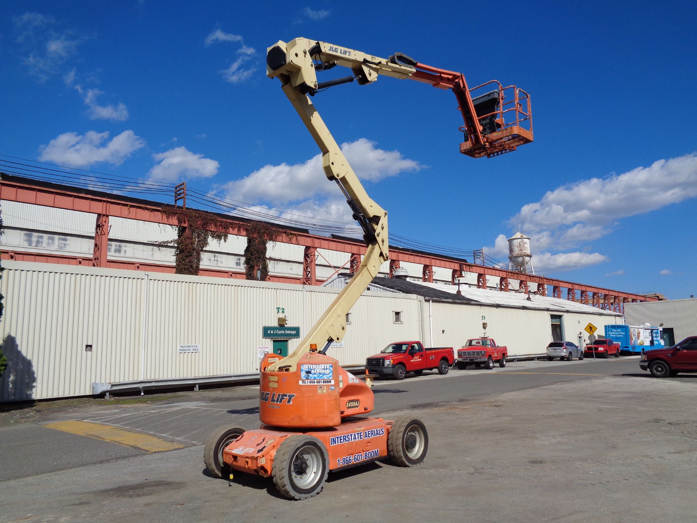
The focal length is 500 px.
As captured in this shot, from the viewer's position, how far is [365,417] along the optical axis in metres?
8.12

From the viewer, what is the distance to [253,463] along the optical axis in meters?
6.32

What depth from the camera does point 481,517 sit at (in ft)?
17.8

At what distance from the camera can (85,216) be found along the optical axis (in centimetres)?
4334

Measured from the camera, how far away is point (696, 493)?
20.2ft

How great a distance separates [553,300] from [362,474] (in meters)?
57.9

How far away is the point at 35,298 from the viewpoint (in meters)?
16.7

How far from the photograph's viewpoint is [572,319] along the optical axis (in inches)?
2124

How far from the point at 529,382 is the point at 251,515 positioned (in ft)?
60.5

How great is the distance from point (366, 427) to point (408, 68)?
762 centimetres

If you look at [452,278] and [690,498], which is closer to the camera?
[690,498]

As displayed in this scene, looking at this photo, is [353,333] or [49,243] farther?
[49,243]

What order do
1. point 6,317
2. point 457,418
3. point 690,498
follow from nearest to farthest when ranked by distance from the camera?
point 690,498 < point 457,418 < point 6,317

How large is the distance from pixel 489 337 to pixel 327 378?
35.1m

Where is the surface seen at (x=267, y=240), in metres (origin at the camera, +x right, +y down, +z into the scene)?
(-5.53, -1.39, 34.19)

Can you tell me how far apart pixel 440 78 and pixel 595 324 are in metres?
53.6

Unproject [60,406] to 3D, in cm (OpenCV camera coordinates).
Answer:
(-914, 459, 1598)

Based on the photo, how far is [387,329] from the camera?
30672mm

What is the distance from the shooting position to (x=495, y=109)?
14195 millimetres

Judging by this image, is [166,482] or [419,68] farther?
[419,68]

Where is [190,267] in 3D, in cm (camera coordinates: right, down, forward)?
(-905, 32, 2883)

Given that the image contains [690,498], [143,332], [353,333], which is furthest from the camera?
[353,333]

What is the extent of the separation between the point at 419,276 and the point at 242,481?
62.5 m
